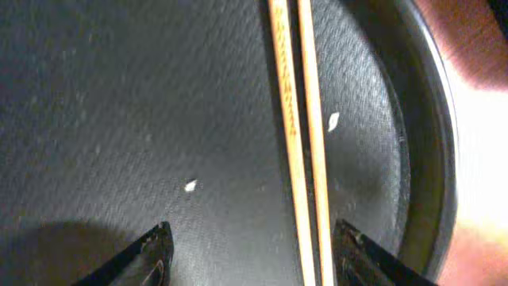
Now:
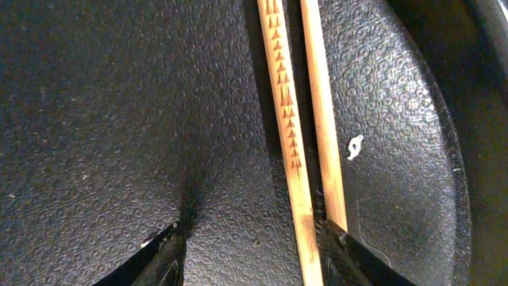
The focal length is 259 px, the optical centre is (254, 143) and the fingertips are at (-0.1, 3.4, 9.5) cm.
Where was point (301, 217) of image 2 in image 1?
[295, 170]
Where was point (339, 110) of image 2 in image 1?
[323, 96]
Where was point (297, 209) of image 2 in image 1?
[292, 164]
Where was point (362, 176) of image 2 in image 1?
[337, 142]
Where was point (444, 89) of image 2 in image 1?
[395, 84]
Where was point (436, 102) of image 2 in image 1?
[389, 92]
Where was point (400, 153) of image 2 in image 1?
[364, 127]
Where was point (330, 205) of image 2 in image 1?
[315, 164]
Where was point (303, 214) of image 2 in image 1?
[297, 168]
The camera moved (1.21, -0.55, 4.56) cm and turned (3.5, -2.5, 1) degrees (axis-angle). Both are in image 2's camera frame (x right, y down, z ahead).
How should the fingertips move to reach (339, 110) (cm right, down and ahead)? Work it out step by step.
In image 1: (323, 96)
Lens distortion: small
Without the rotation = (323, 96) rotated by (-3.5, 2.5, -1) degrees = (334, 110)
Shift in x = 334 - 339 = -5 px, too small to triangulate
Estimated depth: about 9.9 cm
Right of the camera = (x - centre x) * depth / focal length = (339 - 254) * 9.9 / 259 = 3.2 cm
Down from the camera = (y - centre y) * depth / focal length = (110 - 143) * 9.9 / 259 = -1.3 cm
From the fingertips = (right, down, depth) - fingertips = (3.2, -1.3, 9.9) - (-0.1, 3.4, 9.5) = (3.3, -4.7, 0.4) cm
If I closed now, would that point be between the fingertips? no
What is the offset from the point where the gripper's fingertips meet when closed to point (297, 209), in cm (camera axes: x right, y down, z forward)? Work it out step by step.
In image 1: (292, 164)
Lens distortion: small
Without the rotation = (292, 164) rotated by (-3.5, 2.5, -1) degrees = (304, 179)
Shift in y = 179 - 209 = -30 px
Pixels from centre = 179 - 143 = 36 px
Depth = (focal length * move down - pixels from centre * move ahead) / shift = (259 * (-0.55) - 36 * 4.56) / (-30) = (-142.45 - 164.16) / (-30) = -306.61 / (-30) = 10.2 cm
Right of the camera = (x - centre x) * depth / focal length = (297 - 254) * 10.2 / 259 = 1.7 cm
Down from the camera = (y - centre y) * depth / focal length = (209 - 143) * 10.2 / 259 = 2.6 cm
From the fingertips = (right, down, depth) - fingertips = (1.7, 2.6, 10.2) - (-0.1, 3.4, 9.5) = (1.8, -0.8, 0.7) cm
If I closed now, would that point be between the fingertips? maybe
